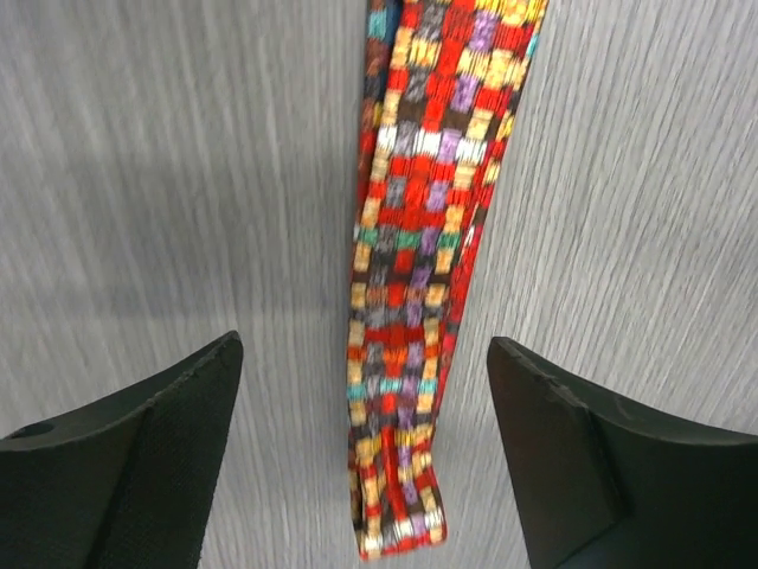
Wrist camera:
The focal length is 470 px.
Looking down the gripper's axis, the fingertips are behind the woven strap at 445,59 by 3.8 cm.
